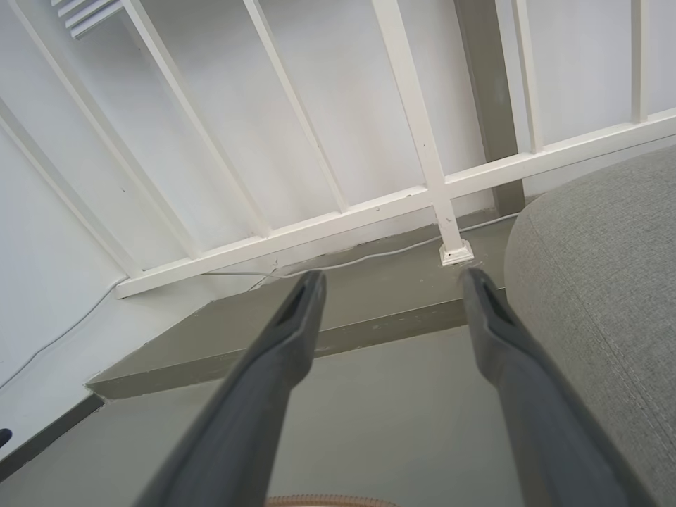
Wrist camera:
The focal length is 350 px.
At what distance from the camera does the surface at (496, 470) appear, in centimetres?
44.2 cm
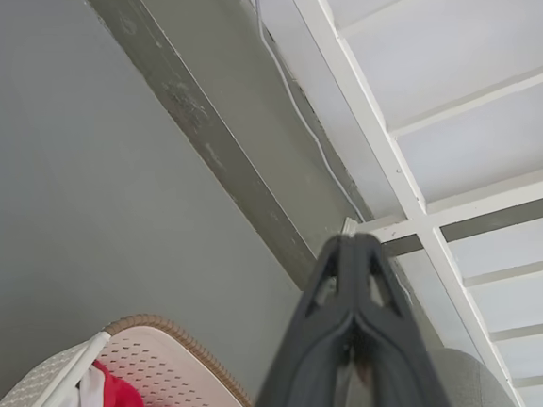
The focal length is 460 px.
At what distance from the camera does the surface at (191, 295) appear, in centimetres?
67.1 cm
